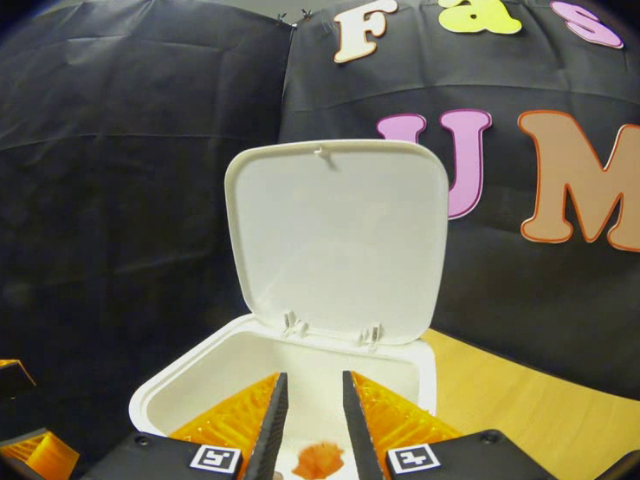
Q1. Give a pixel on the lid, and its distance along the optical axis in meters. It may not be in the frame, in which case answer 'none'.
A1. (339, 240), 0.235 metres

